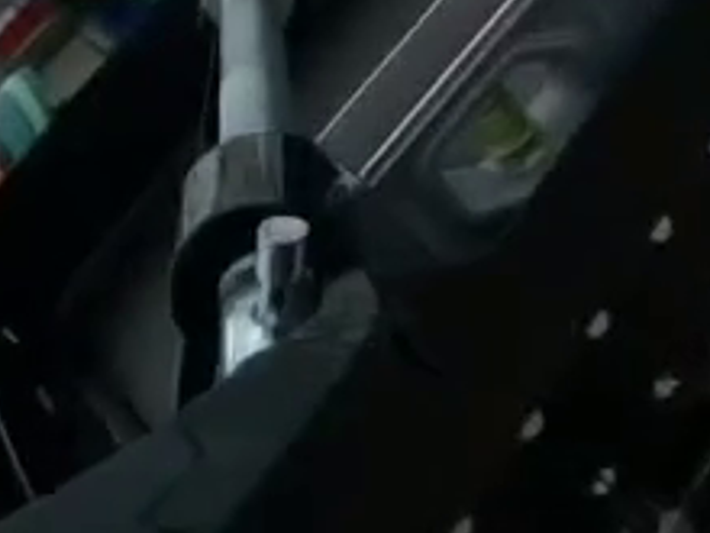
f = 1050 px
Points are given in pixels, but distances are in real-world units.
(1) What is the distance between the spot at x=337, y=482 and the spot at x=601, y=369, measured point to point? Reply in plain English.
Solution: Just about 8.3 in.
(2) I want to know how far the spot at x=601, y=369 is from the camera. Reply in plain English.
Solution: 11.1 in or so.
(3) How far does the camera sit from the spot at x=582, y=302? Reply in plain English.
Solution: Approximately 10.8 in.
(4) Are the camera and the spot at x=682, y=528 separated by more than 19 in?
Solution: no
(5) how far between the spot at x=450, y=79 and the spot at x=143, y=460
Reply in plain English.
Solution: Roughly 4.6 in.
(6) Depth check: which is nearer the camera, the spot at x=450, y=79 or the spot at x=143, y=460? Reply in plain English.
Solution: Pretty sure it's the spot at x=143, y=460.
